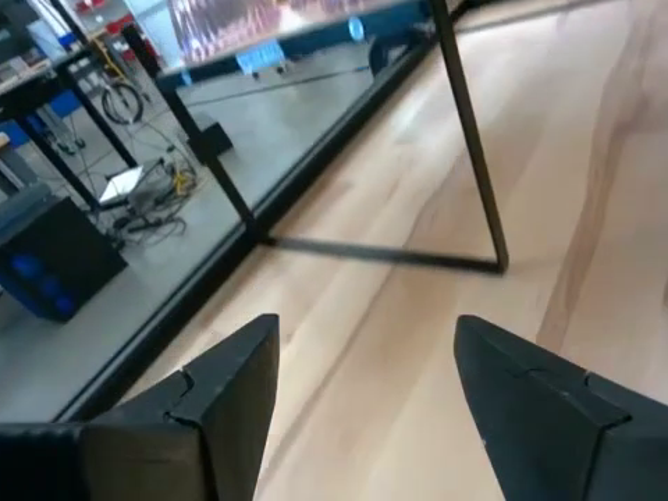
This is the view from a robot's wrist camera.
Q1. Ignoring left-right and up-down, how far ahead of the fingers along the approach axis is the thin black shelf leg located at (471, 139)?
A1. Ignoring sideways offset, the thin black shelf leg located at (471, 139) is ahead of the fingertips along the approach axis by 4.1 in.

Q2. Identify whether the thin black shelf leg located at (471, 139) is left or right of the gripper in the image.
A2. To bring the tool in line with the thin black shelf leg located at (471, 139), nudge it right.

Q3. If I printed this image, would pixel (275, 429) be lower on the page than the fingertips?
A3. Yes.

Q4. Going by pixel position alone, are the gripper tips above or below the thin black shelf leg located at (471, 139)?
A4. In the photo, the gripper tips are below the thin black shelf leg located at (471, 139).

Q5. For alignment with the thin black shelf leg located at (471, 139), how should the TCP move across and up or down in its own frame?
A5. To center the thin black shelf leg located at (471, 139) on the tool axis, the gripper moves 2.0 in to the right and 1.4 in up.

